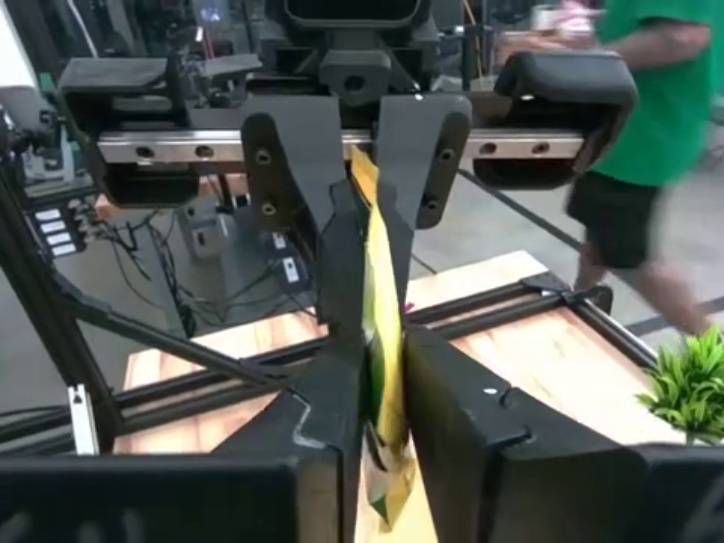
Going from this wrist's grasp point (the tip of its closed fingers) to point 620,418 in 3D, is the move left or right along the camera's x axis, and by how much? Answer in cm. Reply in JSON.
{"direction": "right", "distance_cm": 31.5}

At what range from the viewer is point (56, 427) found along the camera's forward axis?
2.278 feet

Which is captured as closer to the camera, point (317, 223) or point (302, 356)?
point (317, 223)

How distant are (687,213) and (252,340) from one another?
109.45 inches

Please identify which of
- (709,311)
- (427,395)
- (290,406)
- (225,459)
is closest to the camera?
(225,459)

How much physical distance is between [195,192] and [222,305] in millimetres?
1921

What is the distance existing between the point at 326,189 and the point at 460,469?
3.61 inches

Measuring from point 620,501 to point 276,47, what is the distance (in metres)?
0.169

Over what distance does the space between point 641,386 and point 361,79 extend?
0.655 metres

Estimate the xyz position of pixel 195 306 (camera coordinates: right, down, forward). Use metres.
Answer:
(-0.651, 0.138, 1.896)

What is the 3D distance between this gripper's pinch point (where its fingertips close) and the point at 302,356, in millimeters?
673

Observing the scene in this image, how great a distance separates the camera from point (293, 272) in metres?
2.126

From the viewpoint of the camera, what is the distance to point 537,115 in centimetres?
18.0

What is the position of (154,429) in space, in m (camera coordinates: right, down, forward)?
(-0.294, 0.223, 0.684)

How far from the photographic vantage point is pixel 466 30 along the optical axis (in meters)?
4.524

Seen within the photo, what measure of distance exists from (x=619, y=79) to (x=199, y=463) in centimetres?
17.7

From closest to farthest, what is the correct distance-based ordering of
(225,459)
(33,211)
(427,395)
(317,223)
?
1. (225,459)
2. (427,395)
3. (317,223)
4. (33,211)

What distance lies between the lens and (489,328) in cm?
79.2

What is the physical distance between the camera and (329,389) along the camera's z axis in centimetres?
7.5

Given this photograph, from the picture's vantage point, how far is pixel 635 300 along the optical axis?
7.030 feet

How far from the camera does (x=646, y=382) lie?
667 mm

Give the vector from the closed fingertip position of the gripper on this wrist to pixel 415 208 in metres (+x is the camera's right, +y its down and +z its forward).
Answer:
(0.009, -0.036, 0.039)

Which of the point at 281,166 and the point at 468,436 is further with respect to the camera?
the point at 281,166

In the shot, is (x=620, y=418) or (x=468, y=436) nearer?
(x=468, y=436)

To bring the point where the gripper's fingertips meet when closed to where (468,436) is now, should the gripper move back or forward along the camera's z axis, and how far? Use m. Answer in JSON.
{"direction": "back", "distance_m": 0.039}

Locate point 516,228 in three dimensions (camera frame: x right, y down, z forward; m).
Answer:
(0.872, -0.244, 2.806)

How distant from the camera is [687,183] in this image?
9.955 feet
